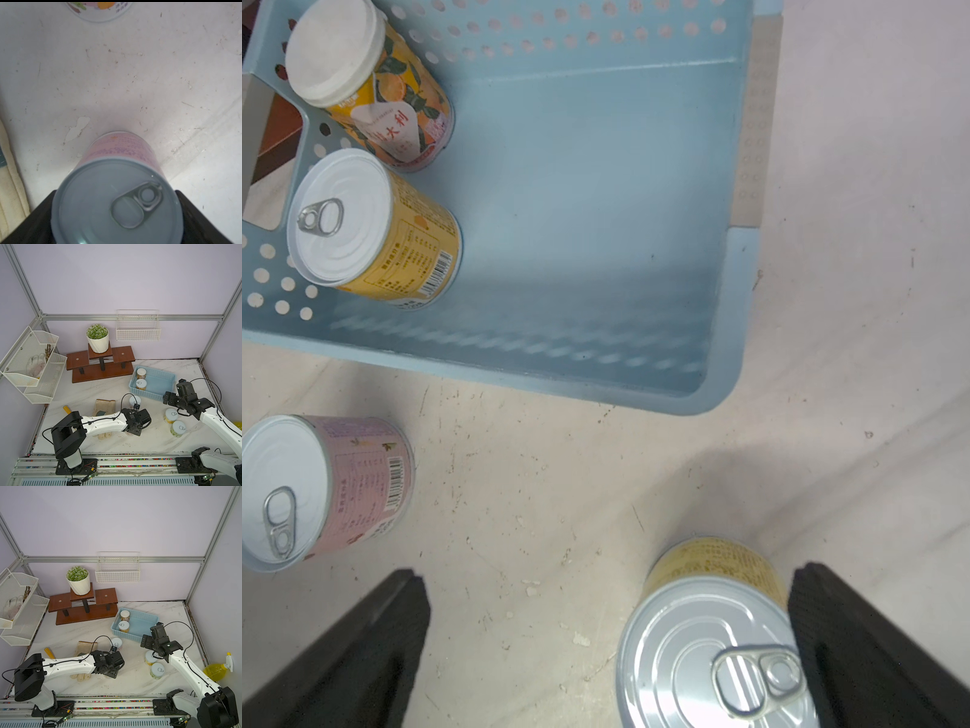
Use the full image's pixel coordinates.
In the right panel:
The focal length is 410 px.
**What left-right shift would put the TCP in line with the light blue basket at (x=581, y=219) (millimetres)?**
16 millimetres left.

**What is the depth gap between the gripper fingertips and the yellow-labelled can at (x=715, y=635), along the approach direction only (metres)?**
0.030 metres.

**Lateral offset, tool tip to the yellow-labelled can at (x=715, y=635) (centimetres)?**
4.1 centimetres right.

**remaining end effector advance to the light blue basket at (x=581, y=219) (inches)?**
8.1 inches.

